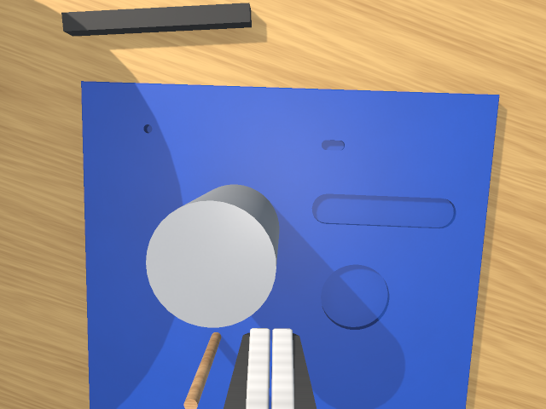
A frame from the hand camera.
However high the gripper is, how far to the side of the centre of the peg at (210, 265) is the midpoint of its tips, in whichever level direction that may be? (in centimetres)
2.6 cm.
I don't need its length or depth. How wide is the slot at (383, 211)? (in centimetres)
1.6 cm.
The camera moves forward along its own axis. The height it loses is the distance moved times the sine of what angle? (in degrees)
82°.
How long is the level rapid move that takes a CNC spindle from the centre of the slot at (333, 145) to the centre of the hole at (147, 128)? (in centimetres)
9.7 cm.
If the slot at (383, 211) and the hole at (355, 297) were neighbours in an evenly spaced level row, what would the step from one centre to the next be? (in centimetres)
5.0 cm.
